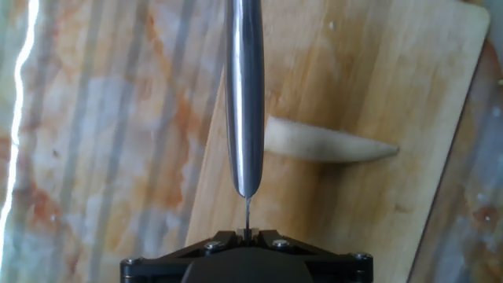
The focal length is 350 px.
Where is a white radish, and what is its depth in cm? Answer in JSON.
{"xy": [326, 145], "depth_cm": 32.2}
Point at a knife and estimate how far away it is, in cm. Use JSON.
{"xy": [244, 93], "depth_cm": 14.4}
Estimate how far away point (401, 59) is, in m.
0.338
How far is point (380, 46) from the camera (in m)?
0.335
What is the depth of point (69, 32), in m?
0.332
